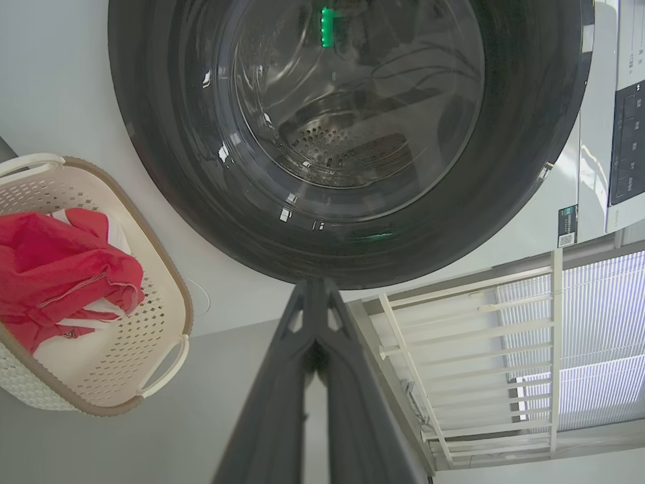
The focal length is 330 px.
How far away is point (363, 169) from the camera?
438mm

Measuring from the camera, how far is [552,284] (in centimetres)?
144.8

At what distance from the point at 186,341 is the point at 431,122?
43.1 cm

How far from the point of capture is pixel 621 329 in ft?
5.272

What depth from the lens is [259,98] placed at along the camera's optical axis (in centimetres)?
40.8

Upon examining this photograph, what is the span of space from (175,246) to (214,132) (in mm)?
200

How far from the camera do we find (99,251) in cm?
35.0

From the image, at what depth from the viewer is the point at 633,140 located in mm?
359

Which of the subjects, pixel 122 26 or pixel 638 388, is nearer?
pixel 122 26

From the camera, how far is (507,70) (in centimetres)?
31.6

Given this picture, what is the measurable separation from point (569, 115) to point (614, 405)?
246.0cm

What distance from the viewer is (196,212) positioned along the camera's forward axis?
1.371 feet

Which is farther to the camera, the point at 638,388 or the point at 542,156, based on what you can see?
the point at 638,388

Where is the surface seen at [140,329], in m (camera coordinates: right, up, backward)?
(-0.279, -0.135, -0.493)

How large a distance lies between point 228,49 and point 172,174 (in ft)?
0.524

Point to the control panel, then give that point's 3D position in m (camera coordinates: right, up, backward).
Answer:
(643, 134), at (0.360, 0.120, -0.355)

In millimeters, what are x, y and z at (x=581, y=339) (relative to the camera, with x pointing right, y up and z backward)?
(1314, -497, -1661)
